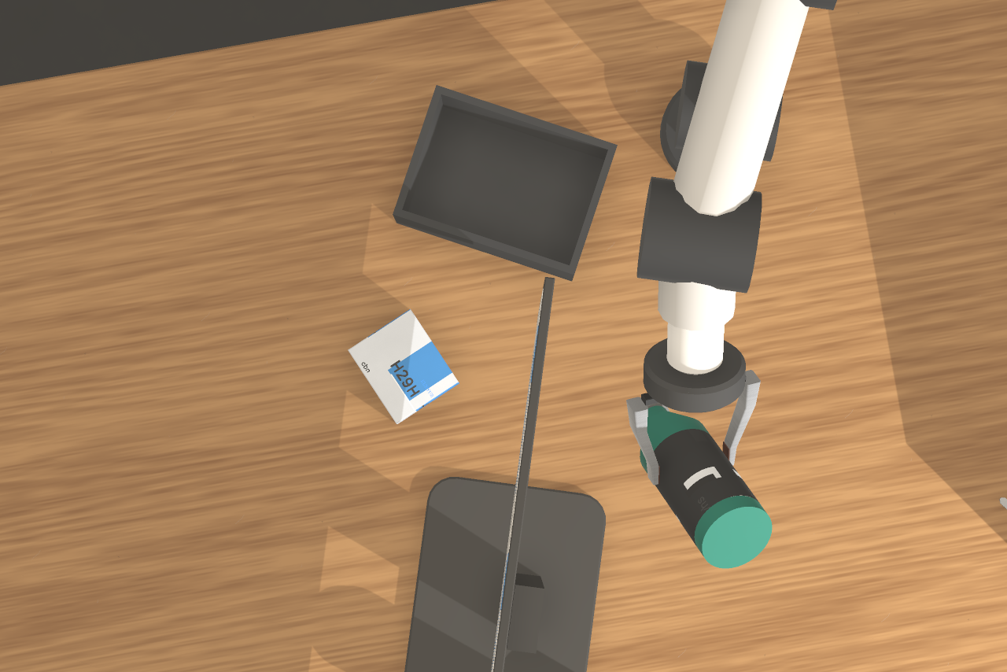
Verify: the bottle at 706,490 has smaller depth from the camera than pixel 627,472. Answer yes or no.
yes
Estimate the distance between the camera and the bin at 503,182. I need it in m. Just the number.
2.59
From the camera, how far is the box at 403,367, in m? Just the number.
2.56
